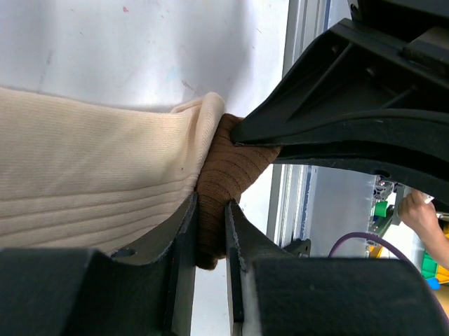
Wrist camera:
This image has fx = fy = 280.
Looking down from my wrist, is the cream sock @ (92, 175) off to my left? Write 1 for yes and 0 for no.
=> 1
